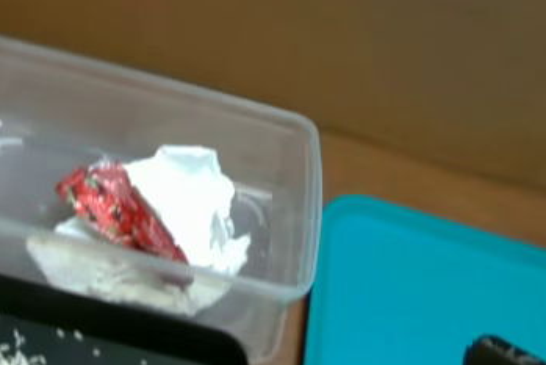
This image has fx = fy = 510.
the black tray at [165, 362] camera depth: 0.376m.
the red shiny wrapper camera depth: 0.428m.
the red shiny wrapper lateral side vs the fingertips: Left.
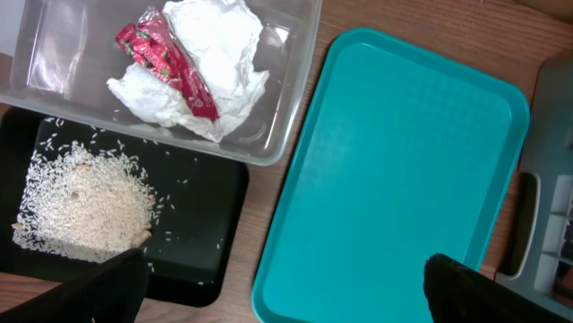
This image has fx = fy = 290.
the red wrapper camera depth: 0.316m.
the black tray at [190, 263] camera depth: 0.375m.
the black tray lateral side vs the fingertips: Left.
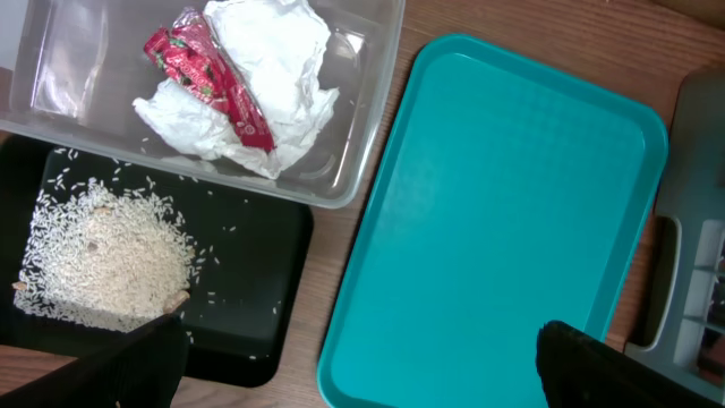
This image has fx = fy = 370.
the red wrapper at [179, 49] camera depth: 0.314m.
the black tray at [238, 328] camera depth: 0.375m.
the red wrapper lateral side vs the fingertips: Left.
